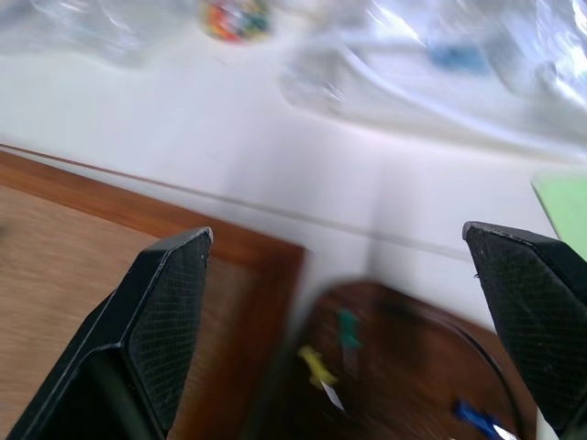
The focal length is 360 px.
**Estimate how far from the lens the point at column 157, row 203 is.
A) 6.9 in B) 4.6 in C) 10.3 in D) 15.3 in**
A

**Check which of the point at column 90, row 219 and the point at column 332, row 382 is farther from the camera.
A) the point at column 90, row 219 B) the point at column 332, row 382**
A

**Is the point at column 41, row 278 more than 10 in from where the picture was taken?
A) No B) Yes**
A

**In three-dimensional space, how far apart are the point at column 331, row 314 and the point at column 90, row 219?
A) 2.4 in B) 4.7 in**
B

